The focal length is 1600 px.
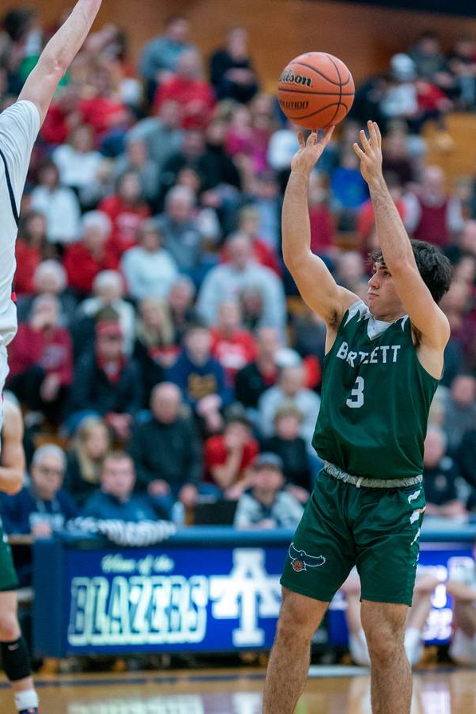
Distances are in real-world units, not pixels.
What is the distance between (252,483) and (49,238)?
4.00 m

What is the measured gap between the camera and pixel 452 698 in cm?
1085

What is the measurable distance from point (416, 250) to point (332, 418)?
0.76 metres

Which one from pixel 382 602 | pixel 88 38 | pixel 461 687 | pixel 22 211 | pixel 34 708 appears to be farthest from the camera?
pixel 88 38

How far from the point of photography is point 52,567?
39.9ft

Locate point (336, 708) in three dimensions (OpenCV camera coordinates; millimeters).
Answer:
(634, 2251, 10217)

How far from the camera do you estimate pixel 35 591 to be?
12.3 m

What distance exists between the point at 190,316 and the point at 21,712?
25.6ft

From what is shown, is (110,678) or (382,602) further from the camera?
(110,678)

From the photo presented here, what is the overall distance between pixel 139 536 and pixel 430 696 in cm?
268

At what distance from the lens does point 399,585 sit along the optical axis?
233 inches

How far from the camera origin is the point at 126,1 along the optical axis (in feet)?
76.2

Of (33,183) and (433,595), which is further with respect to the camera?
(33,183)

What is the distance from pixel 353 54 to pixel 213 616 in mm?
14538

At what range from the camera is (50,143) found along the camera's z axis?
1817 centimetres

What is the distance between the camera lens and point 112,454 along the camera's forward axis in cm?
1300

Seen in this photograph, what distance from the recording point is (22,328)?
14.9 meters

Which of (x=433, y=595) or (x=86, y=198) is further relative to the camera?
(x=86, y=198)

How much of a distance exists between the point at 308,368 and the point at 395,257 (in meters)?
11.1

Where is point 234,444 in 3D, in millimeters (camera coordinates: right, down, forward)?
(-37, 813, 14816)

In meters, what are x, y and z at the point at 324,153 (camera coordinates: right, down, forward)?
(1.14, -2.67, 21.05)

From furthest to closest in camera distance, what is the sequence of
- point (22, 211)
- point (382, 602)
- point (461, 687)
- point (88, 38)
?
point (88, 38), point (22, 211), point (461, 687), point (382, 602)

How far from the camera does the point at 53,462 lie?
12.9 meters
